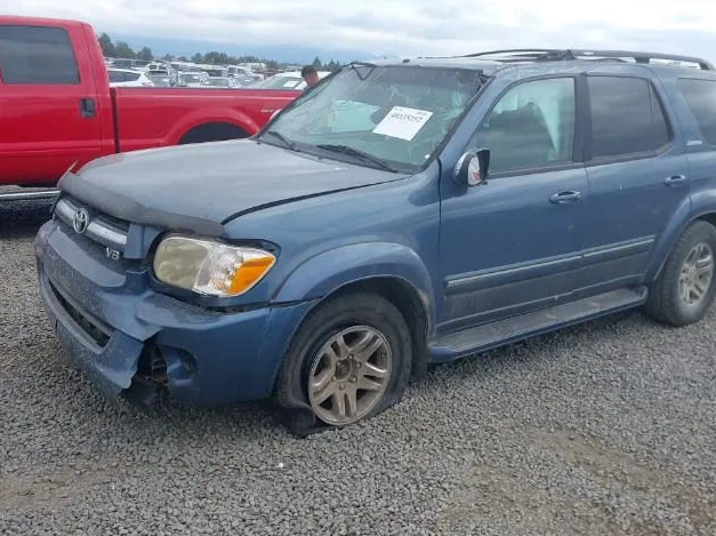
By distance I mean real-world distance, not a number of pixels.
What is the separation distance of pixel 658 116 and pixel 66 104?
16.3 feet

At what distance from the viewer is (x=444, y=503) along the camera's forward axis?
3.15 m

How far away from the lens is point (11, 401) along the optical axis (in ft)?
12.4

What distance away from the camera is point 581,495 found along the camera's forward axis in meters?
3.27

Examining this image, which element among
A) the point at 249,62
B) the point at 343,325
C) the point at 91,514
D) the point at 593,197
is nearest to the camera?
the point at 91,514

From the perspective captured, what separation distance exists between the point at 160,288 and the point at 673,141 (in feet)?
11.4

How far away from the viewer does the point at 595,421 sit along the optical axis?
393cm

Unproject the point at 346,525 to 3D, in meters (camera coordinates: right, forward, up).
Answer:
(-0.04, 3.00, -0.97)

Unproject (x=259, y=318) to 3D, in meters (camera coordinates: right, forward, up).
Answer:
(-0.40, 3.19, -0.20)

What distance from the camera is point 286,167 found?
3.91m

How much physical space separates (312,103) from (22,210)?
15.5ft

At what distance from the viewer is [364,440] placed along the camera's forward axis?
360 centimetres

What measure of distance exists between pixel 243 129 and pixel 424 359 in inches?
180

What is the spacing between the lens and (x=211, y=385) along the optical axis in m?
3.21

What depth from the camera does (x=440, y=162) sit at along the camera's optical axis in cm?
380

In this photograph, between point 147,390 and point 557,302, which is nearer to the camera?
point 147,390

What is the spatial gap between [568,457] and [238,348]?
1.59 meters

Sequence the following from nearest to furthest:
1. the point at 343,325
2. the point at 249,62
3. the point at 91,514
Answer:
the point at 91,514
the point at 343,325
the point at 249,62

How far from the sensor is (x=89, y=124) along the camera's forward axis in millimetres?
7081

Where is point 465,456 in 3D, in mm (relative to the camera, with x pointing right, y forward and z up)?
(482, 3513, -844)

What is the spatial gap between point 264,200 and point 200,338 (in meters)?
0.65

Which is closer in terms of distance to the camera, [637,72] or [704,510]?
[704,510]
